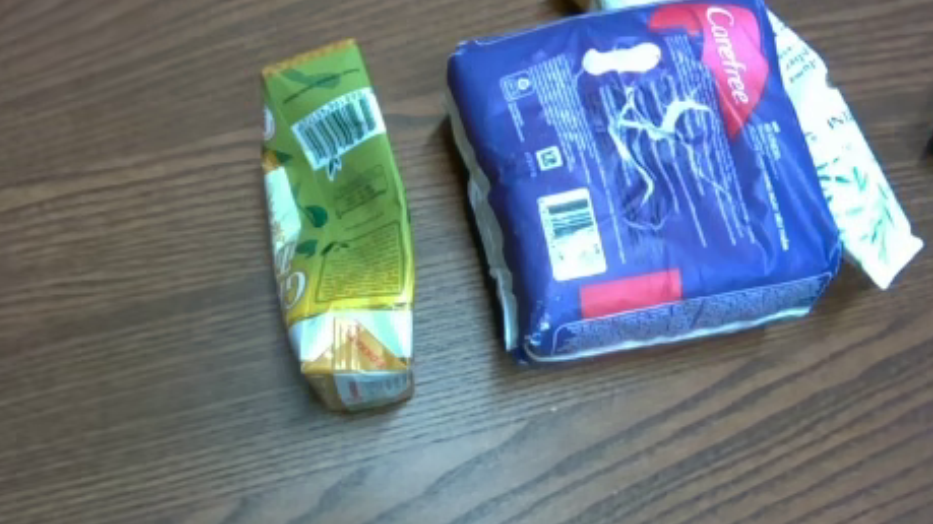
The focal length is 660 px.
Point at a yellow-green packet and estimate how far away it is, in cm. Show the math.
Location: (336, 198)
Edges: (319, 50), (361, 409)
Apparent size = √((361 − 319)² + (409 − 50)²) = 361 px
True size ≈ 13.5 cm
Distance = focal length × true size / apparent size = 660 × 13.5 / 361 = 24.7 cm
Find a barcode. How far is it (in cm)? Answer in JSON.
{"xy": [346, 122], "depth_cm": 24.4}
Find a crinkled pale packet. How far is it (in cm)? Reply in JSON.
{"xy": [879, 238], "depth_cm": 26.7}
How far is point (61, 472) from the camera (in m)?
0.259
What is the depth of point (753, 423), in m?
0.280
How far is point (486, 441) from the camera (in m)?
0.272
